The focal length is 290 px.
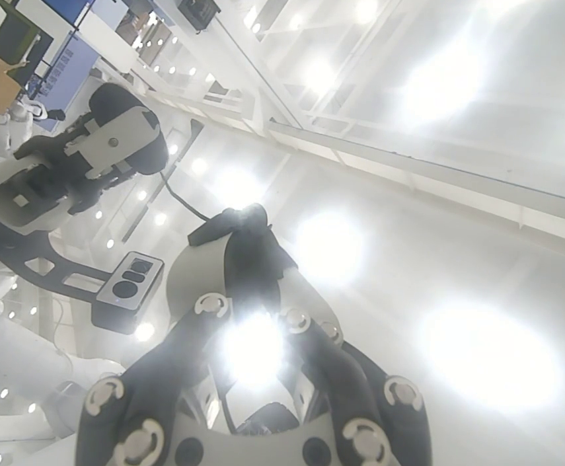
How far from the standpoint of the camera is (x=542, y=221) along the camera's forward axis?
332.1 centimetres

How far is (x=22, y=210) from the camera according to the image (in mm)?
171

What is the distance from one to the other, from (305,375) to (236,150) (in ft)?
20.672

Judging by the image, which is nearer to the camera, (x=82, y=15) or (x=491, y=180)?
(x=491, y=180)

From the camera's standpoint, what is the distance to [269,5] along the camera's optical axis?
5882 mm

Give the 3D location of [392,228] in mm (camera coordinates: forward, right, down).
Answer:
(4286, 1518, -45)

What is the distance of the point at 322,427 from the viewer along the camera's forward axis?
0.066 meters

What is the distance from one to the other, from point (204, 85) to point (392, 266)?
5.278 metres

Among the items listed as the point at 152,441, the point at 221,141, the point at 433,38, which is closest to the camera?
the point at 152,441

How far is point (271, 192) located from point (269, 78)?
80.15 inches

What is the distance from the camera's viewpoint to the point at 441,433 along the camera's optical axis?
10.738 ft

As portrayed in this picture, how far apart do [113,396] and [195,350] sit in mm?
22

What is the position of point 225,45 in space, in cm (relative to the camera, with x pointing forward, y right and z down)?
(504.6, -99.8, -313.6)

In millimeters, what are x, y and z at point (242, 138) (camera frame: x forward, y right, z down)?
(6155, -870, -1942)

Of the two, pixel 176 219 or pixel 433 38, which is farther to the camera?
pixel 176 219

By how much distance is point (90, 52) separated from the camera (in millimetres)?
4836

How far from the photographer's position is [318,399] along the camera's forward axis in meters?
0.076

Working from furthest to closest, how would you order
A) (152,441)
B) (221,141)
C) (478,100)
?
(221,141), (478,100), (152,441)

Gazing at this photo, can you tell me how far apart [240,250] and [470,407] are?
4131 millimetres

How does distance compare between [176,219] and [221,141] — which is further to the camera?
[221,141]

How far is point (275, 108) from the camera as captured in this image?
5812mm

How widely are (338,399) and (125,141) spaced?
17.5 centimetres

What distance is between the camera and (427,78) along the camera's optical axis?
4321 mm
